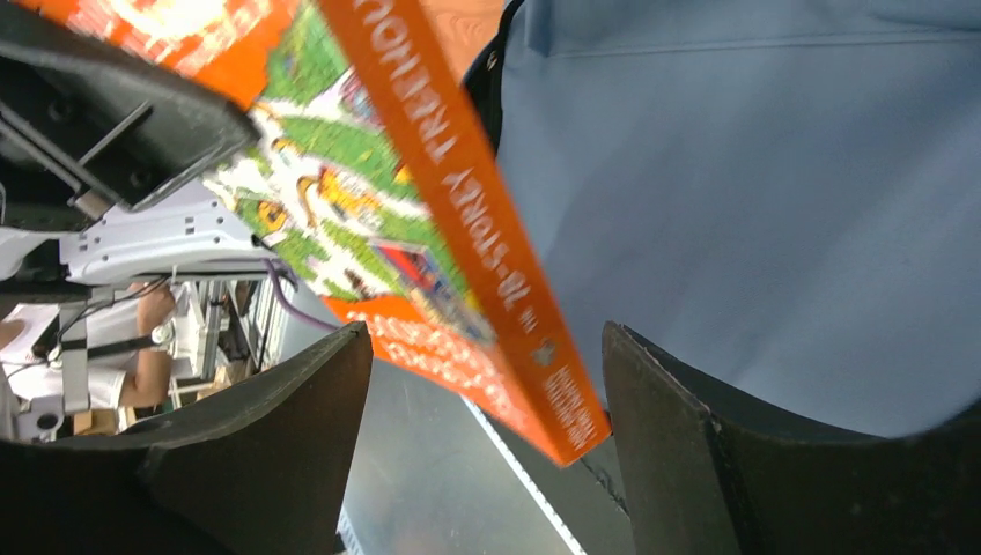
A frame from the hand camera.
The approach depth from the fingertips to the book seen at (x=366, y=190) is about 0.7 inches.
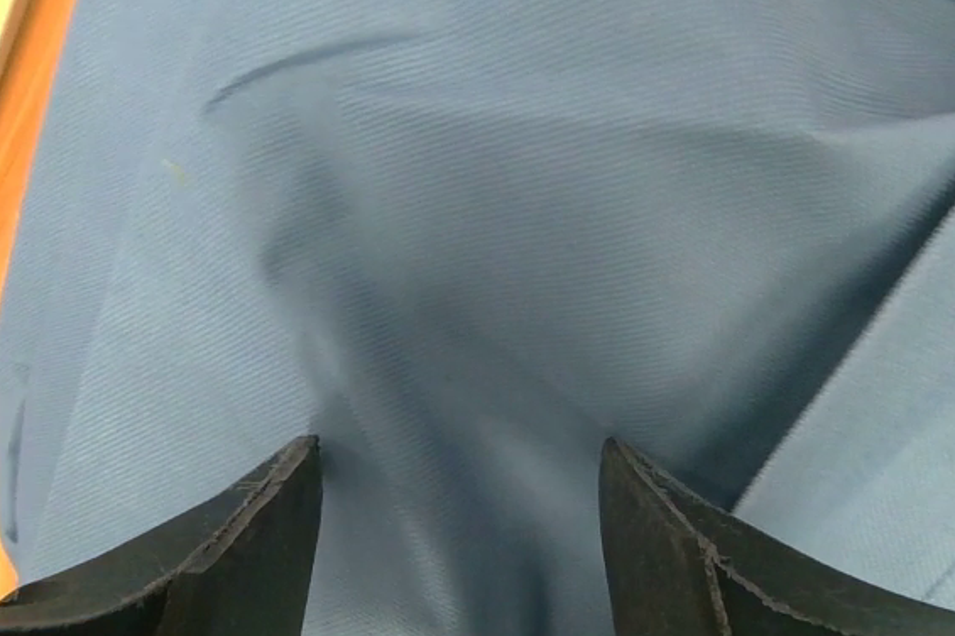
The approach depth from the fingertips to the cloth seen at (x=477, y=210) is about 0.9 inches.
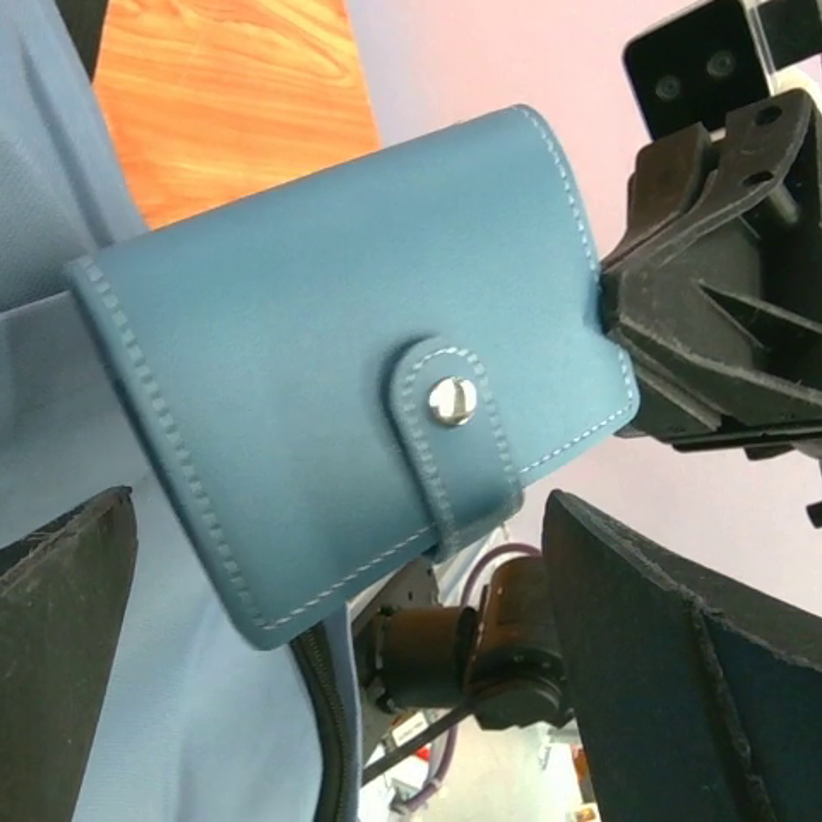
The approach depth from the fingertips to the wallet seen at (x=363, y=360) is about 0.6 inches.
